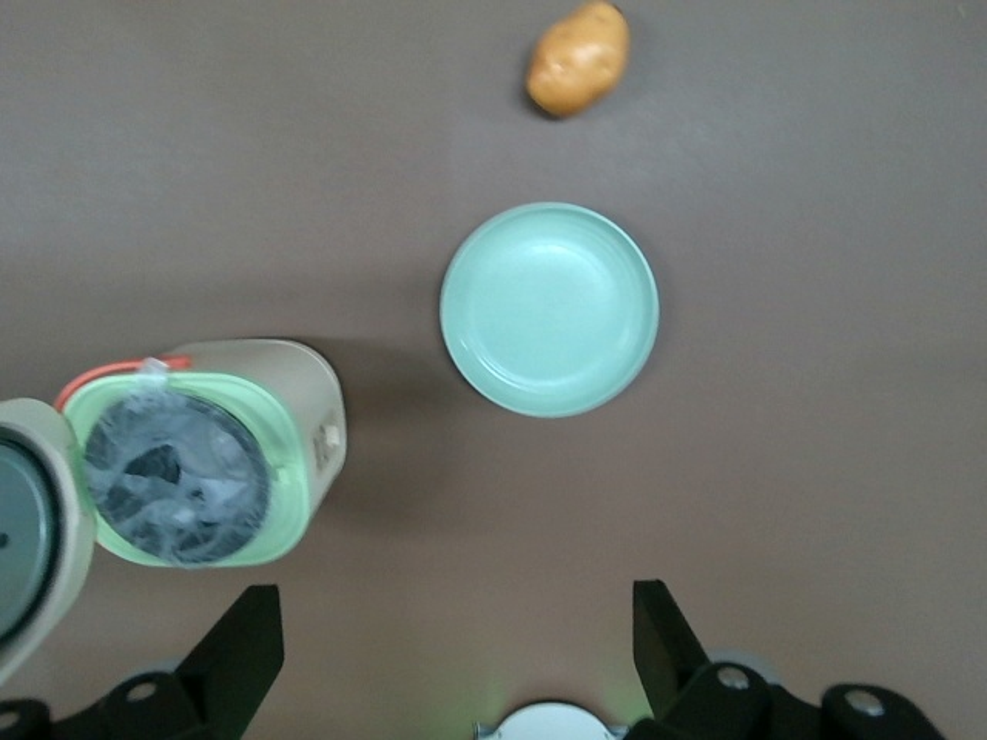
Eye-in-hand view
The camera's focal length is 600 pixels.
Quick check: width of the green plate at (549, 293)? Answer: I'd say 0.204 meters.
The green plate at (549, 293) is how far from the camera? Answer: 0.563 meters or so.
